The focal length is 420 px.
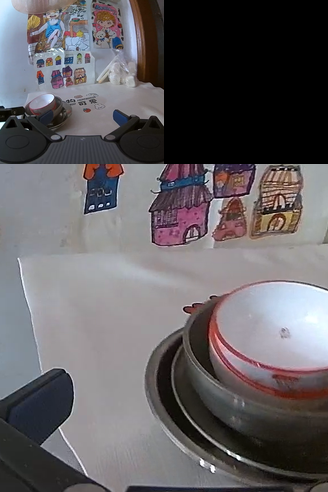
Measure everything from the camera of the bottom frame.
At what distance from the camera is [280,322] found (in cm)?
24.1

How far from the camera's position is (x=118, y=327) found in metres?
0.35

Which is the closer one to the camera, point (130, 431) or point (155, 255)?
point (130, 431)

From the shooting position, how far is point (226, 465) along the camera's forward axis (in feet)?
0.61

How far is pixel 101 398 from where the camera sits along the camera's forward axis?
26.8 centimetres

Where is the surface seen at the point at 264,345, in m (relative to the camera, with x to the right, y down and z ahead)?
(0.053, 0.010, 0.219)

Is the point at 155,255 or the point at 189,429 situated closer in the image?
the point at 189,429

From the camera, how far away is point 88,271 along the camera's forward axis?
42.2cm

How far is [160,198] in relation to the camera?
46.4 centimetres

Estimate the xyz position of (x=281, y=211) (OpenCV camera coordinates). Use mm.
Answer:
(156, -154, 535)

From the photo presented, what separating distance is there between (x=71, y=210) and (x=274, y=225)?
272mm

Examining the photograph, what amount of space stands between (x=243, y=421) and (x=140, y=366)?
0.12m

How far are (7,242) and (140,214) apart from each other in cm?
15.2

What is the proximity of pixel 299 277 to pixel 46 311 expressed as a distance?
0.29m

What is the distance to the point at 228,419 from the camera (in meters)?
0.20

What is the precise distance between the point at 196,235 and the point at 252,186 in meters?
0.10

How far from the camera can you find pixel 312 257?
20.70 inches

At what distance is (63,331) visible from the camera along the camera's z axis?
13.09 inches

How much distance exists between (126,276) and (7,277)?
13.7cm

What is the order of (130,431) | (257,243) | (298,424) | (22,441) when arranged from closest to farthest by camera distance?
(22,441) → (298,424) → (130,431) → (257,243)

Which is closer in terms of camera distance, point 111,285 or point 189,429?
point 189,429

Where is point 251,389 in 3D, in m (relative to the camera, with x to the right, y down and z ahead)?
(0.043, 0.031, 0.208)

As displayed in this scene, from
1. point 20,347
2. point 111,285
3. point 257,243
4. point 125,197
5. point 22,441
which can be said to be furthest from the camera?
point 257,243
